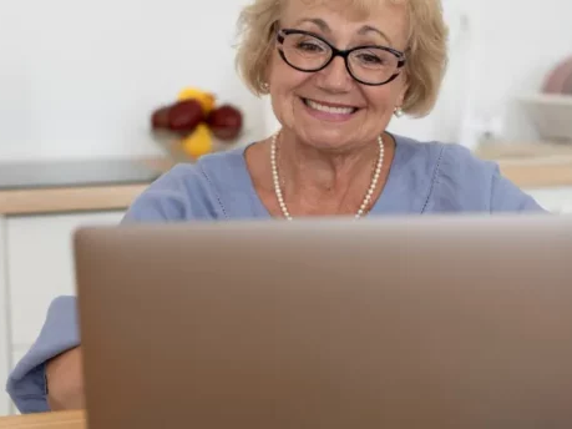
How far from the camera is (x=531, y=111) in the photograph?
2.93 metres

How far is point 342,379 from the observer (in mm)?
753

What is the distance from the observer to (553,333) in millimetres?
767

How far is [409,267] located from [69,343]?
2.04ft

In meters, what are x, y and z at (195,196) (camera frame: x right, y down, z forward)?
(-0.11, -0.02, 1.55)

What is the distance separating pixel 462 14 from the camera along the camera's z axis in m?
2.84

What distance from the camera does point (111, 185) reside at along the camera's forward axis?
2218 mm

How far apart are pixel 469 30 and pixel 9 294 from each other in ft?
4.01

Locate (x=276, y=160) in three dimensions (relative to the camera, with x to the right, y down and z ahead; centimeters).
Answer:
(-1, -7, 162)

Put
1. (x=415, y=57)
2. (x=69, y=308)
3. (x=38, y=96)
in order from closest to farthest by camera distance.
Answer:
1. (x=69, y=308)
2. (x=415, y=57)
3. (x=38, y=96)

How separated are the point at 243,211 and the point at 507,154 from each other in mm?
1249

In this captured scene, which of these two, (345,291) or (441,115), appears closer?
(345,291)

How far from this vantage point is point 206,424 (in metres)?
0.76

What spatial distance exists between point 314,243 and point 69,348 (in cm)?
61

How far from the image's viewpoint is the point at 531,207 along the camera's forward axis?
1553 mm

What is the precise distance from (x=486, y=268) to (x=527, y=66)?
2319mm

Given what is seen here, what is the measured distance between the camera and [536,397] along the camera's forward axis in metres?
0.78

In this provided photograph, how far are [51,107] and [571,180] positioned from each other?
1.08m

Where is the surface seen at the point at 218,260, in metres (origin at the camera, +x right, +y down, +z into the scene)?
(-0.04, 0.03, 0.72)

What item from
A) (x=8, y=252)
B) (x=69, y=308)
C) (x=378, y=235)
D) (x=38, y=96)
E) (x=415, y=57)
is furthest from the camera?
(x=38, y=96)

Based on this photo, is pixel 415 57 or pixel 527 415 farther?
pixel 415 57

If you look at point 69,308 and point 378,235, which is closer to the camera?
point 378,235

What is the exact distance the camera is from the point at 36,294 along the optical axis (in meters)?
2.20
